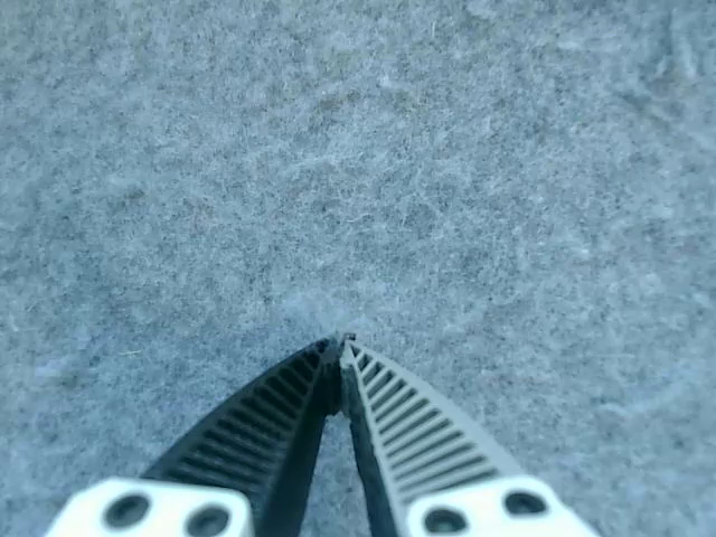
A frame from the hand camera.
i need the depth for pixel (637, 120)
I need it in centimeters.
13 cm.
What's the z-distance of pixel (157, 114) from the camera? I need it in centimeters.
15 cm.
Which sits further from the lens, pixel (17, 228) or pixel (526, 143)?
Pixel (17, 228).
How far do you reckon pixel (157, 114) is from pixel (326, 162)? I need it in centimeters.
5 cm.
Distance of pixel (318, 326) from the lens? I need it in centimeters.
14 cm.
